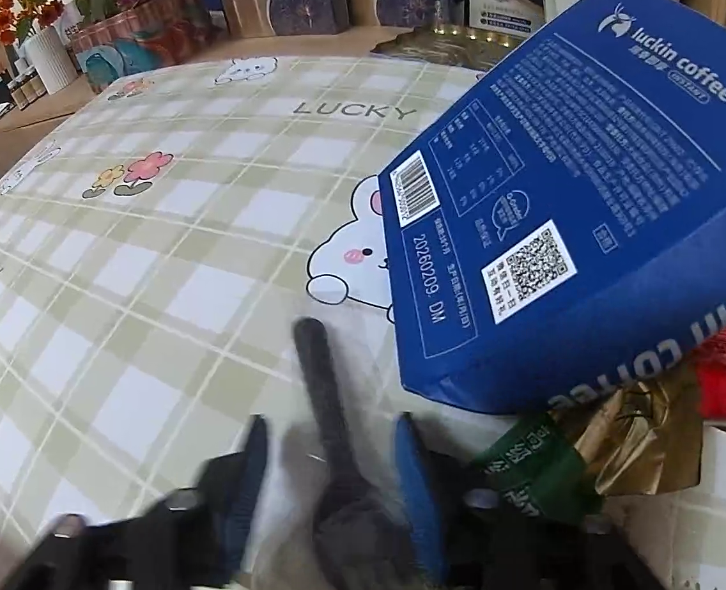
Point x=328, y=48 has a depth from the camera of 47.8 cm.
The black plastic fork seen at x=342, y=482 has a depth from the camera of 12.0 cm.
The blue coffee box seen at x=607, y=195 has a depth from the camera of 8.7 cm.
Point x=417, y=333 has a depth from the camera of 12.6 cm.
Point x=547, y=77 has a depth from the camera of 11.5 cm.
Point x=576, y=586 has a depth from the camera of 4.9 cm.
